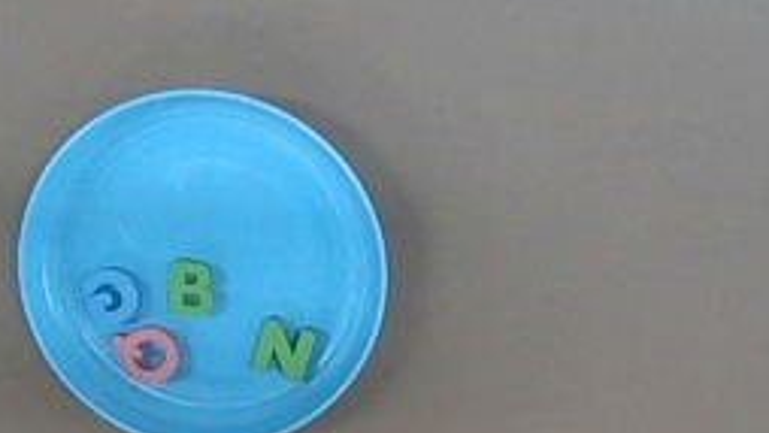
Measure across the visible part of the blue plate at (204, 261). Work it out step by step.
Real span ~ 19.7 cm
Edges: (19, 271), (386, 271)
Span in pixels = 386 - 19 = 367 px
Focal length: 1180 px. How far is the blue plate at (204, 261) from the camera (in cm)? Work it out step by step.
Depth = focal length * real span / span in pixels = 1180 * 19.7 / 367 = 63.3 cm
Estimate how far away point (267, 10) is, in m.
0.618
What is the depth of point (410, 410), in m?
0.664
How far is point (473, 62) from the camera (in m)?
0.620
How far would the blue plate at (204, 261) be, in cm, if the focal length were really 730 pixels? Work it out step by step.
Depth = focal length * real span / span in pixels = 730 * 19.7 / 367 = 39.2 cm
